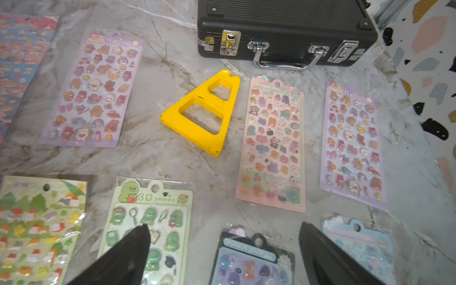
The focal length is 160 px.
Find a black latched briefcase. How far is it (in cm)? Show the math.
Position in the image: (283, 26)
Endpoints: (197, 35), (379, 35)
Span in the image = 379 - 197 = 182 px
Real span ≈ 29.6 cm
Depth = focal length * real span / span in the image = 160 * 29.6 / 182 = 26.0 cm
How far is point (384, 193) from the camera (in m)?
0.232
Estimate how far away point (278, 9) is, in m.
0.256
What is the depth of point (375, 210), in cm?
22.2
